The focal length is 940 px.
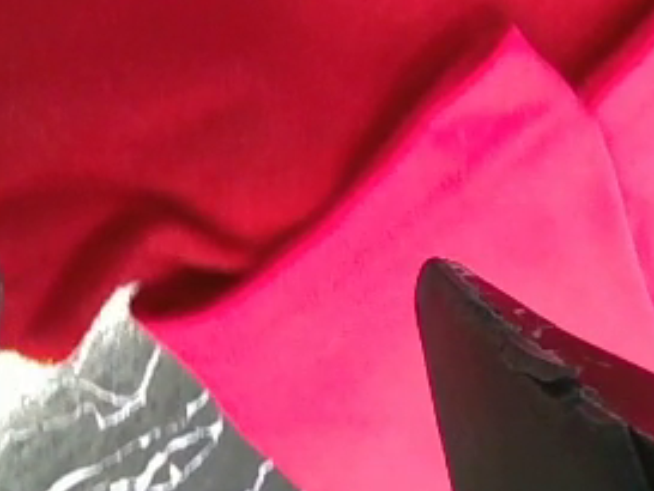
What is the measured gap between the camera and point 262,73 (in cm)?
18.0

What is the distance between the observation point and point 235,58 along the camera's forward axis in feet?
0.578

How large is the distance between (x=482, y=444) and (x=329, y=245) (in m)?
0.089

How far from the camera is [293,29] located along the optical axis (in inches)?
7.07

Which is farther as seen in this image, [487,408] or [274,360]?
[274,360]

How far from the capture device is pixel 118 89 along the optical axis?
6.59 inches

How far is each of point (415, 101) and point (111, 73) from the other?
0.067 meters

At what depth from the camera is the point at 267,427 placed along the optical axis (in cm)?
24.1

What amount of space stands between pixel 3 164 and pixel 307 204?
65 millimetres

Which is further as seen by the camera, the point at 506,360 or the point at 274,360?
the point at 274,360

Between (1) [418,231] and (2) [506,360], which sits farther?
(1) [418,231]

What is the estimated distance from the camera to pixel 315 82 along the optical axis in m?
0.187

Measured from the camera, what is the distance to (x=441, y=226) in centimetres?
22.2

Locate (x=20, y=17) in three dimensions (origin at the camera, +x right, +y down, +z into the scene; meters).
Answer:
(-0.054, -0.040, 0.157)

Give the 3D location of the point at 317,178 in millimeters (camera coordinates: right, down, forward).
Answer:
(-2, -14, 196)

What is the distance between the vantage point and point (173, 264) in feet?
0.617

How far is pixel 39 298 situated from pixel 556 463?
4.12 inches

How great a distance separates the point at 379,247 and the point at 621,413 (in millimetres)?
126

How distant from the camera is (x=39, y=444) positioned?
0.720ft

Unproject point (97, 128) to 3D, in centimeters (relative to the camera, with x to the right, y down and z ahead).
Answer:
(-4.2, -2.2, 16.7)

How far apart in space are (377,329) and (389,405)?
32 mm
